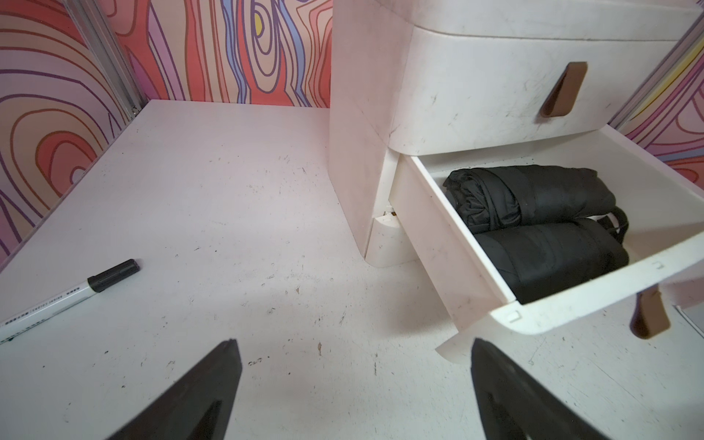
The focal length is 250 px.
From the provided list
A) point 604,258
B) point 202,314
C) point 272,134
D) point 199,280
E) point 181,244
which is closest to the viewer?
point 604,258

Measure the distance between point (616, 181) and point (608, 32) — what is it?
0.558 feet

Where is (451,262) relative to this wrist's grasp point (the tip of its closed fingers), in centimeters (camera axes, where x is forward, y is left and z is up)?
(8.1, -7.0, 1.9)

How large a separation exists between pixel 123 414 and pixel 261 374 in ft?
0.342

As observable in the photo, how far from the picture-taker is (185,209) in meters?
0.331

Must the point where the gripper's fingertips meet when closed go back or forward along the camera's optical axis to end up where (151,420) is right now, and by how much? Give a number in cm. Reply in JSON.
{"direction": "back", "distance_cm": 3.6}

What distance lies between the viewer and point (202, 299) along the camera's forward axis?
258mm

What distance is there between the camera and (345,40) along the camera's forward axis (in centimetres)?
23.5

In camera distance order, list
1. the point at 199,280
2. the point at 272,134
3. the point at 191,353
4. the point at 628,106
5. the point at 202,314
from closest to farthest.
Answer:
the point at 191,353 → the point at 202,314 → the point at 199,280 → the point at 272,134 → the point at 628,106

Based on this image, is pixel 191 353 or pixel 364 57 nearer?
pixel 364 57

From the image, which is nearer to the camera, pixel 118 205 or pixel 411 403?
pixel 411 403

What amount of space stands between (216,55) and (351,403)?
0.596 m

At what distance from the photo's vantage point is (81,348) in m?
0.220

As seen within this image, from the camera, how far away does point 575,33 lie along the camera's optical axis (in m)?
0.154

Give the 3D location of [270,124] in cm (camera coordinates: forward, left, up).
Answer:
(48.6, 16.4, 17.0)

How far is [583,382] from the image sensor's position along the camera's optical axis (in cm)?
24.5

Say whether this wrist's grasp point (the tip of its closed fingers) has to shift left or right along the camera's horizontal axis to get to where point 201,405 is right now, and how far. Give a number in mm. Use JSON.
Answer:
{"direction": "left", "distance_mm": 46}

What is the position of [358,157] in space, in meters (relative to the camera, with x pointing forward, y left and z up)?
(0.262, -0.005, 0.059)

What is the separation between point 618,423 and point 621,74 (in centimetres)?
28.8

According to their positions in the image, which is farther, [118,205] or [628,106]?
[628,106]

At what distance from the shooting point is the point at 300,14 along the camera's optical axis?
18.26 inches

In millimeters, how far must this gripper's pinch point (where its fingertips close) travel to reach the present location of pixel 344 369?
160

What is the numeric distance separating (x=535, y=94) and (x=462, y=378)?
0.238m

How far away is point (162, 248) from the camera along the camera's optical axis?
291 millimetres

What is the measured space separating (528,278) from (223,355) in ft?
0.624

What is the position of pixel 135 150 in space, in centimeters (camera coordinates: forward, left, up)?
(39.5, 35.1, 9.8)

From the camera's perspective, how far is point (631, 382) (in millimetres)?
250
